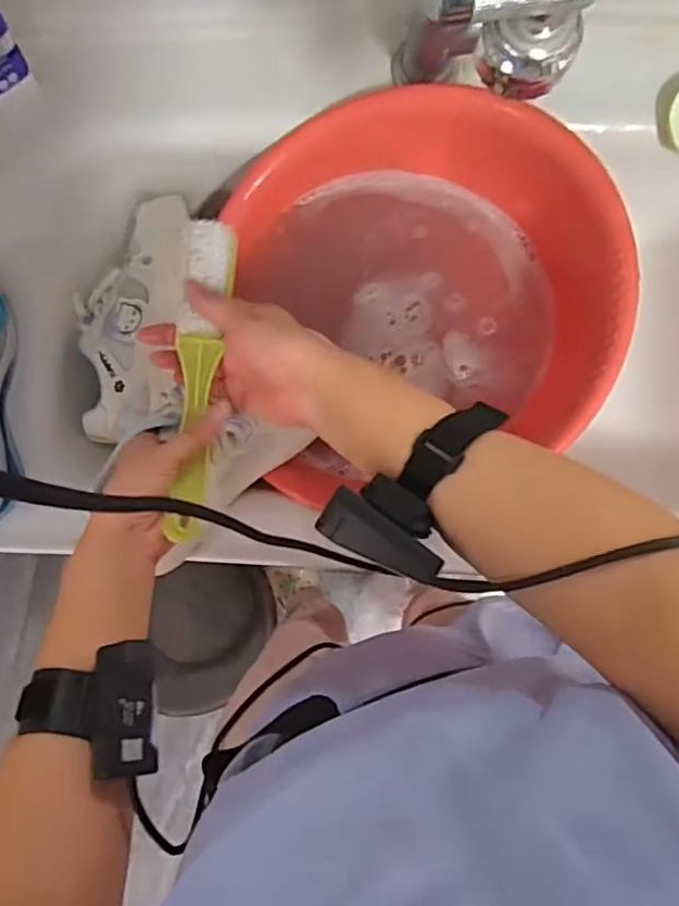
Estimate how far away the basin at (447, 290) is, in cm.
55.8
